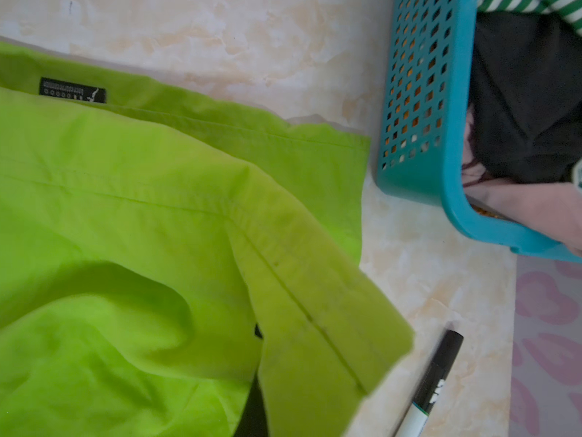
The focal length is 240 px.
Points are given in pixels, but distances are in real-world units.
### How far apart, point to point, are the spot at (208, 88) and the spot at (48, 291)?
16.5 cm

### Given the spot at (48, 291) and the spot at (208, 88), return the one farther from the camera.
The spot at (208, 88)

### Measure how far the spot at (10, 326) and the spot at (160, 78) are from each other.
17.1 cm

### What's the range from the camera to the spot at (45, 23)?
15.4 cm

